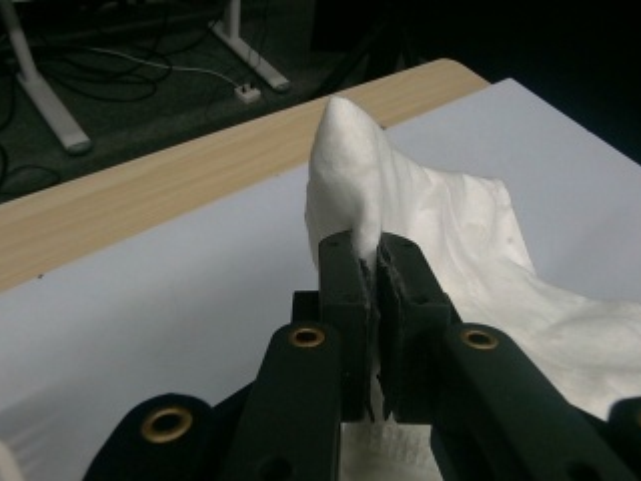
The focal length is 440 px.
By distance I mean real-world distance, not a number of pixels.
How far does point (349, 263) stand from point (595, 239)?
419mm

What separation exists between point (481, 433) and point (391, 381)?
0.084ft

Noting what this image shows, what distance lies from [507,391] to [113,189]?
0.39 meters

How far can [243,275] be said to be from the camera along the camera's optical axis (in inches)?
12.80

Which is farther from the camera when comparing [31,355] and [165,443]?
[31,355]

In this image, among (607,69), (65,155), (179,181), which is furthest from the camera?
(65,155)

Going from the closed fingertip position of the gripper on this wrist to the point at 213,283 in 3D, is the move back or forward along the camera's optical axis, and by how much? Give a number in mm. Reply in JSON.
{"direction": "forward", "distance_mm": 203}

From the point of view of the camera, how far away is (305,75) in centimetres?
169.1

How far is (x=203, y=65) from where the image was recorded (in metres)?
1.63

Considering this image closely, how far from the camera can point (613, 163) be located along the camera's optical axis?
0.50 metres

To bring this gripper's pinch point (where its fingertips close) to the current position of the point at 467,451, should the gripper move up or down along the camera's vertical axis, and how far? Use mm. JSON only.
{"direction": "down", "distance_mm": 24}

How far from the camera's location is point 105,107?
1.40 m

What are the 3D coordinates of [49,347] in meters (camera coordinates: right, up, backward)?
(-0.168, -0.066, -0.269)

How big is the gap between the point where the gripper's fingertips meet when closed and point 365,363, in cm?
3.7

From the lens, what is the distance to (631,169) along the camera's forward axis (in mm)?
503

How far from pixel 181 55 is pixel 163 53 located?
0.212 ft

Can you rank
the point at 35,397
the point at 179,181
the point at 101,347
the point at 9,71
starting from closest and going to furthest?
the point at 35,397 < the point at 101,347 < the point at 179,181 < the point at 9,71

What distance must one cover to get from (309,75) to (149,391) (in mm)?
1611

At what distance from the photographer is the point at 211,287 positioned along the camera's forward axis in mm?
314

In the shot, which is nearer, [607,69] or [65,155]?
[607,69]

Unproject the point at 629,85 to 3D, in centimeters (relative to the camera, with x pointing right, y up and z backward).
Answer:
(45.5, 22.8, -62.7)

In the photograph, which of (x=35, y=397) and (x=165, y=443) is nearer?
(x=165, y=443)

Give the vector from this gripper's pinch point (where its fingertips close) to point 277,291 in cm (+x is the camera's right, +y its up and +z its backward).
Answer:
(-4.3, -3.0, -20.8)

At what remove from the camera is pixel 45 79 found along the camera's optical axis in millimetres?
1426

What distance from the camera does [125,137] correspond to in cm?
134.1

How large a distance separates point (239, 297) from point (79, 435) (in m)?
0.12

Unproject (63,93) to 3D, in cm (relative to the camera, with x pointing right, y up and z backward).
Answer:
(-83.0, 47.5, -140.5)
